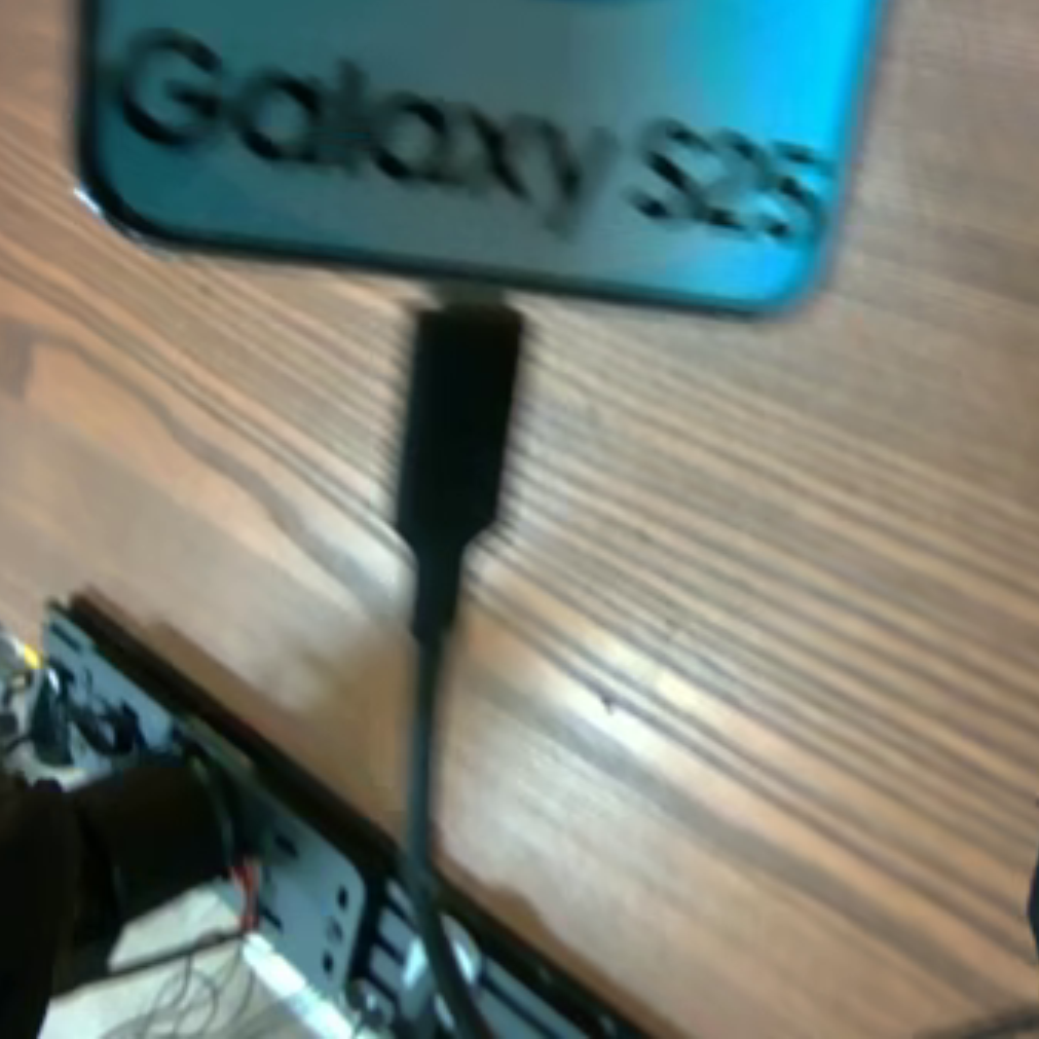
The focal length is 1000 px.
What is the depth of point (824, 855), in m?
0.300
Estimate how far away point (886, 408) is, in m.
0.272
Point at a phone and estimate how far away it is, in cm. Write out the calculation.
Location: (516, 109)
Opposite edges: (78, 121), (855, 121)
Size in the image = 855 − 78 = 777 px
True size ≈ 6.7 cm
Depth = focal length × true size ÷ size in the image = 1000 × 6.7 ÷ 777 = 8.6 cm
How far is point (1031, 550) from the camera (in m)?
0.255
